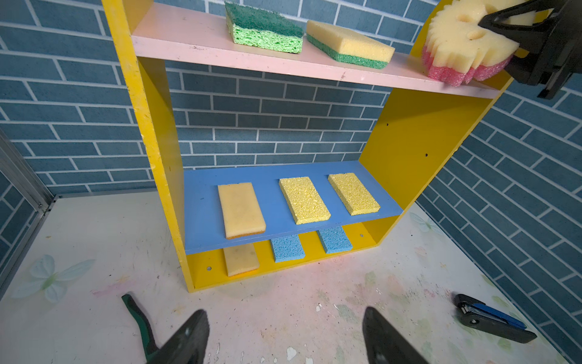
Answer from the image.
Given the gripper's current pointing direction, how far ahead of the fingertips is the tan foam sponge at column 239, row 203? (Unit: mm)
The tan foam sponge at column 239, row 203 is 286 mm ahead.
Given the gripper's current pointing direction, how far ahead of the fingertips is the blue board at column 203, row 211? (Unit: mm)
The blue board at column 203, row 211 is 280 mm ahead.
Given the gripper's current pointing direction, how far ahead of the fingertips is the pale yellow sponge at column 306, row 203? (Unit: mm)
The pale yellow sponge at column 306, row 203 is 321 mm ahead.
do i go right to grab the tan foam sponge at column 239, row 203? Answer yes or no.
no
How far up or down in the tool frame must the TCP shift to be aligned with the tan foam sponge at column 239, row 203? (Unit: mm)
In the gripper's frame, the vertical correction needed to align with the tan foam sponge at column 239, row 203 is 96 mm down.
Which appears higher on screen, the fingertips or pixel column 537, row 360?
In the 2D image, the fingertips appear higher than pixel column 537, row 360.
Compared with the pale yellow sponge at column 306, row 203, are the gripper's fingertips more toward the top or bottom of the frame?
The gripper's fingertips are nearer the bottom of the frame than the pale yellow sponge at column 306, row 203.
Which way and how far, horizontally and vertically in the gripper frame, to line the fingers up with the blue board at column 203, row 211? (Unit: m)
To center the blue board at column 203, row 211 on the tool axis, the gripper moves 0.149 m left and 0.108 m down.
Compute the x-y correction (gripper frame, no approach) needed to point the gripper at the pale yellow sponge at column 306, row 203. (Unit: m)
The gripper should go 0.053 m right and 0.116 m down.
